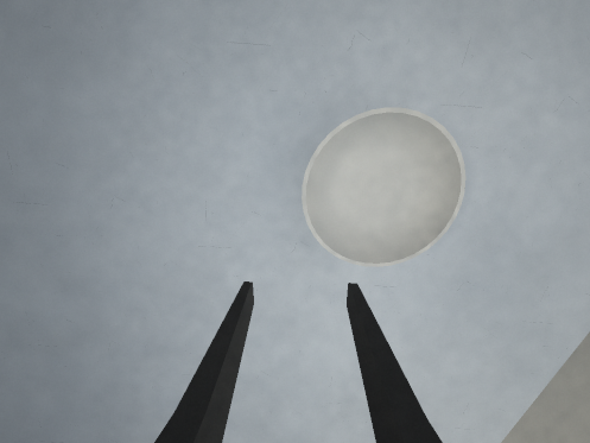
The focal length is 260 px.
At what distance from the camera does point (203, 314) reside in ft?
0.84

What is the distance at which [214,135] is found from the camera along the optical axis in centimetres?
20.1

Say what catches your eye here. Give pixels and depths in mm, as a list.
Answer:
- bowl (384, 187): 207 mm

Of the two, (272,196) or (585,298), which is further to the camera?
(585,298)

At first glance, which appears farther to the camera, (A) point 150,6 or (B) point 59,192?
(B) point 59,192

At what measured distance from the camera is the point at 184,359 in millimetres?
275

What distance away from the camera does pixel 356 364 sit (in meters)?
0.27

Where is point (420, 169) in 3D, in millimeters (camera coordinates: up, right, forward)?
(40, 96, 199)

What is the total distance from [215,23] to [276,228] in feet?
0.50

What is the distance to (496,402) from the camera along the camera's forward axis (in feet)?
0.95

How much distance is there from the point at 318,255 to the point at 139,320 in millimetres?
191

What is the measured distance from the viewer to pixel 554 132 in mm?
196

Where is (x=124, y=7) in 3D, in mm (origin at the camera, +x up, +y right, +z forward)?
(143, -114, 175)

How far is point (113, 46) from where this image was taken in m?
0.18

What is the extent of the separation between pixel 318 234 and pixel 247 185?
71 mm

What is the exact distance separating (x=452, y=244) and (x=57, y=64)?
336mm

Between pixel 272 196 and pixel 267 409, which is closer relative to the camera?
pixel 272 196

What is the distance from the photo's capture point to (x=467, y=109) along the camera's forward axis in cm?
19.2
